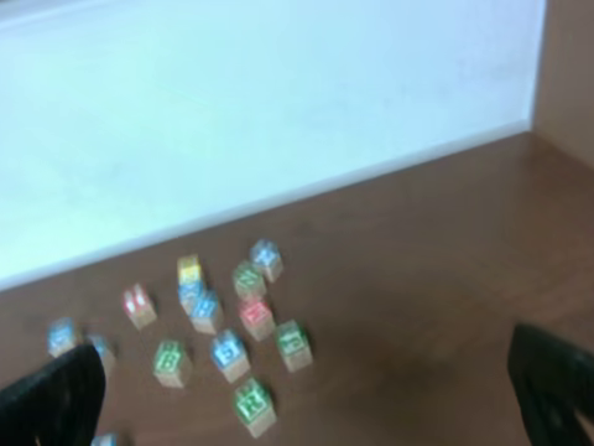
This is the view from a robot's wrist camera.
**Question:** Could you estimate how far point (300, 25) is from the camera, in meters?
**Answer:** In camera coordinates, point (300, 25) has a depth of 0.538 meters.

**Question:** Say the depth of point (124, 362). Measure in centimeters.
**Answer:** In camera coordinates, point (124, 362) has a depth of 49.6 centimeters.

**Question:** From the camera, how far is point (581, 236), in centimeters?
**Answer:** From the lens, point (581, 236) is about 52.4 centimeters away.

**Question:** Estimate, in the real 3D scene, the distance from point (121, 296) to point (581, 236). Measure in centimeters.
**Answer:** Point (121, 296) and point (581, 236) are 63.8 centimeters apart.

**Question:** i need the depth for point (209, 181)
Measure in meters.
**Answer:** The distance from the camera to point (209, 181) is 0.637 meters.

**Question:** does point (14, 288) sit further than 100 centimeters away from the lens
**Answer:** No.

